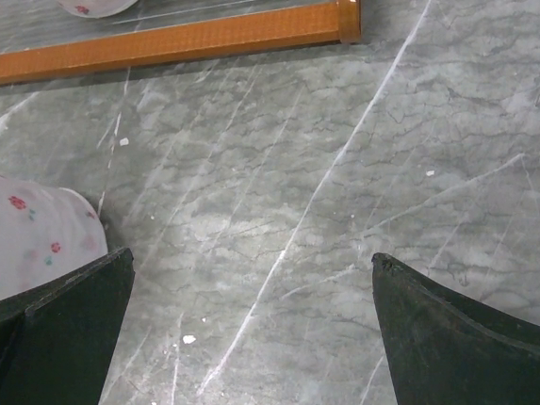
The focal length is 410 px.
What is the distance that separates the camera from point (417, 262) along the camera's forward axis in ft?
0.72

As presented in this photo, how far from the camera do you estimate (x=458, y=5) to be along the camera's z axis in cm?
23.8

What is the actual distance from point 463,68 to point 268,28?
0.373ft

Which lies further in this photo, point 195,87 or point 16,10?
point 16,10

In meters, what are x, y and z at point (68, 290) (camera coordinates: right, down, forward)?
(-0.051, 0.022, 0.102)

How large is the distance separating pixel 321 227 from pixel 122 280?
0.420 ft

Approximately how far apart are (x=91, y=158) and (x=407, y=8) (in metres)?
0.23

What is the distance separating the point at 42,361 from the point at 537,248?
0.22 m

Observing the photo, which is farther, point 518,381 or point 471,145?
point 471,145

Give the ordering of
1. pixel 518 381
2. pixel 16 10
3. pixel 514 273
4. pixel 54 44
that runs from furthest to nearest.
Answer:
pixel 16 10 → pixel 54 44 → pixel 514 273 → pixel 518 381

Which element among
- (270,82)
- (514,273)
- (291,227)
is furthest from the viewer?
(270,82)

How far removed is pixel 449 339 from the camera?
0.09 metres

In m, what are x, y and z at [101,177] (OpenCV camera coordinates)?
(-0.120, -0.018, 0.288)

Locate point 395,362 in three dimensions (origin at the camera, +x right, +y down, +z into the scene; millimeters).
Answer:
(37, 47, 120)

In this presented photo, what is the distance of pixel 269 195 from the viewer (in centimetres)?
25.0

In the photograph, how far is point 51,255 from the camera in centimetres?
21.9

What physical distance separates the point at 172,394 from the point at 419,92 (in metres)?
0.23

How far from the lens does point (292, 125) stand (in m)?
0.25

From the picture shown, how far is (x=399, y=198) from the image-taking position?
22.9 cm

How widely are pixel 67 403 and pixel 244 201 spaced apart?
0.17 metres

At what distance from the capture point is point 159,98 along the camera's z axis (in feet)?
0.94

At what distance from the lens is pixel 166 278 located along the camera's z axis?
0.854ft

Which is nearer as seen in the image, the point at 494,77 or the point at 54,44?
the point at 494,77
